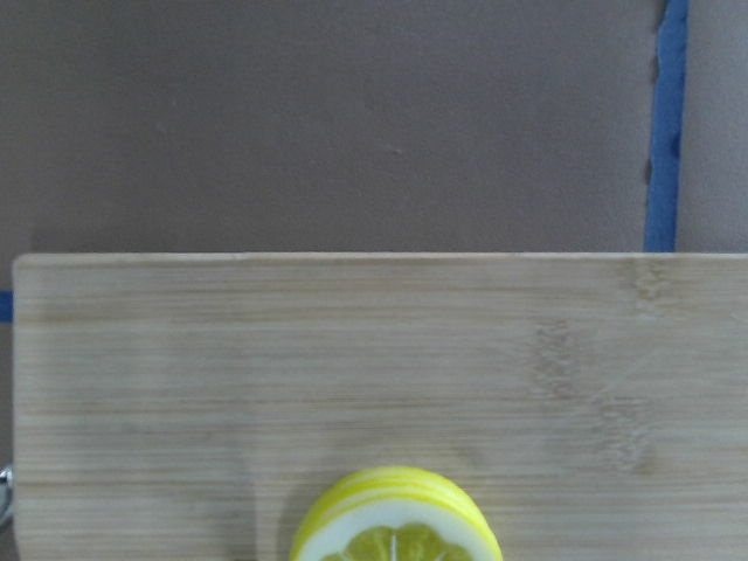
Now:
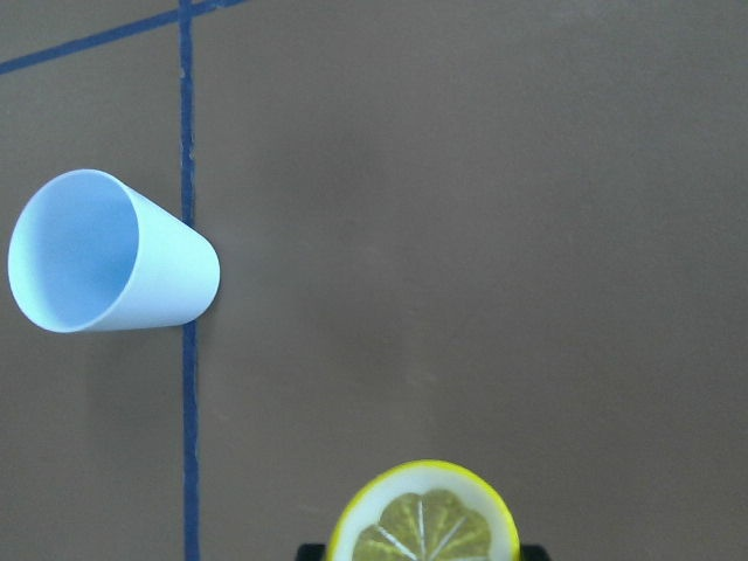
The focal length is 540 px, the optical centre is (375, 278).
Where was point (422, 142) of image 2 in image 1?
out of view
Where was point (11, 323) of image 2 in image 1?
out of view
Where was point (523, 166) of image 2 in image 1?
out of view
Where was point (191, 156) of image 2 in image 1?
out of view
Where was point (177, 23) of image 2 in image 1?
out of view
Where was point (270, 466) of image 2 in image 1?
out of view
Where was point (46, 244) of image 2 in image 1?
out of view
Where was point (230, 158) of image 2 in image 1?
out of view
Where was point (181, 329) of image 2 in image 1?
out of view
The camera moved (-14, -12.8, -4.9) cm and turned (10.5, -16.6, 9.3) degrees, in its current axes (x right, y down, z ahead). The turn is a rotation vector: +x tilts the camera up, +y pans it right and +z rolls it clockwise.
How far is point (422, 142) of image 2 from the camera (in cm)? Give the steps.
In image 1: out of view, so can't triangulate
Depth ≈ 30.2 cm
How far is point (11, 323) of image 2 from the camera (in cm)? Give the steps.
In image 1: out of view, so can't triangulate
Depth ≈ 35.9 cm
